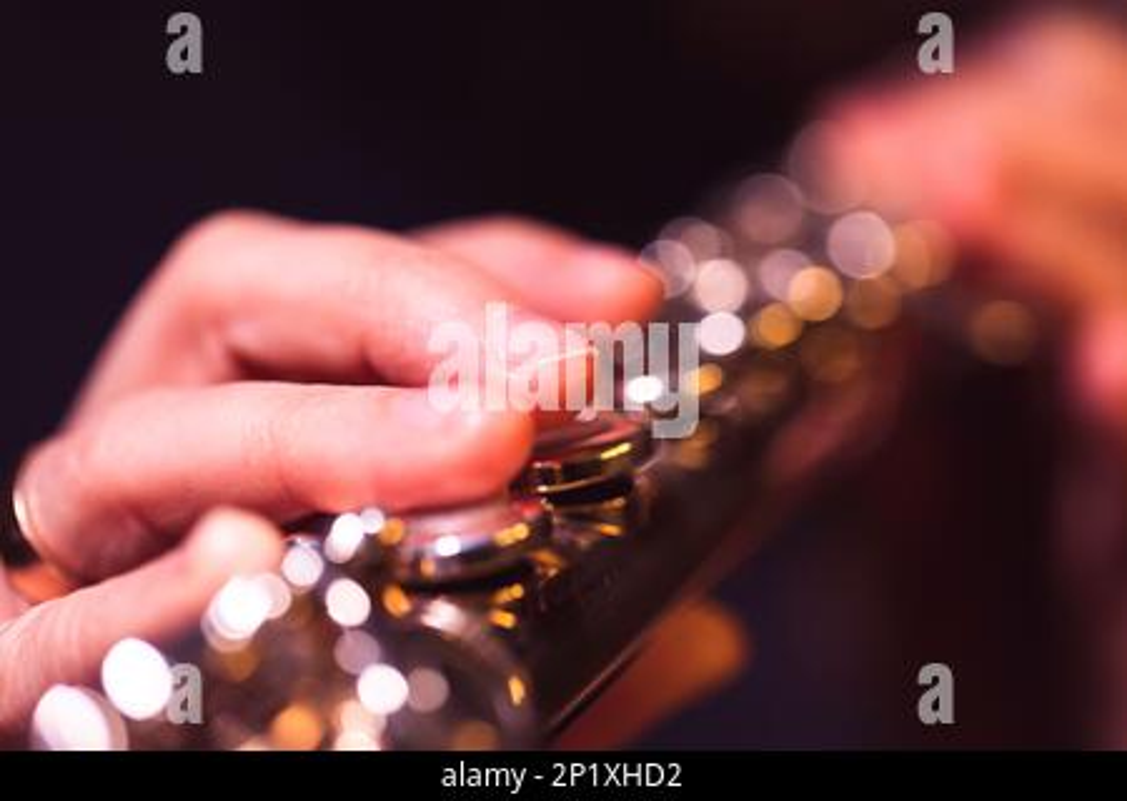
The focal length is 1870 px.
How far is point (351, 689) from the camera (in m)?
0.225
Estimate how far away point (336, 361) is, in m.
0.287
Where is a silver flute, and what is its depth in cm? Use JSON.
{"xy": [559, 521], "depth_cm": 25.6}
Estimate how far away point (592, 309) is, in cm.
32.9
